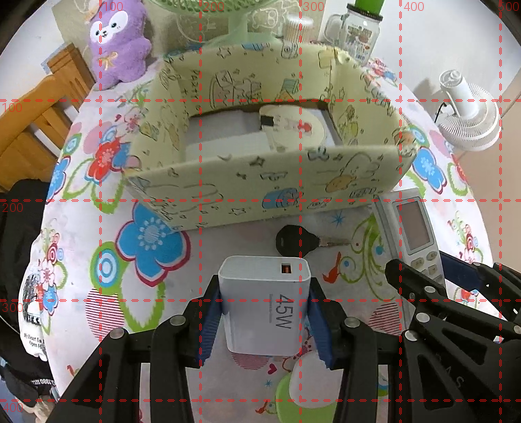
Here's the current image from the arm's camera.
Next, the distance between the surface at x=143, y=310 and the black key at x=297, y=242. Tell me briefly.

That's roughly 158 mm.

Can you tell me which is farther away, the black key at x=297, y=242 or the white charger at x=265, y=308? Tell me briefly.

The black key is further away.

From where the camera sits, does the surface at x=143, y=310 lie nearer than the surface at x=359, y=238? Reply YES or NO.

YES.

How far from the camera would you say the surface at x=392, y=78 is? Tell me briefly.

Approximately 336 mm.

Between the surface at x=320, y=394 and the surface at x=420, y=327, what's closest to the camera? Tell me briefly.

That's the surface at x=420, y=327.

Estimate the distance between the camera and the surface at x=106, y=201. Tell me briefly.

Estimated at 199 mm.

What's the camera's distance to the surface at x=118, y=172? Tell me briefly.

That's 215 mm.

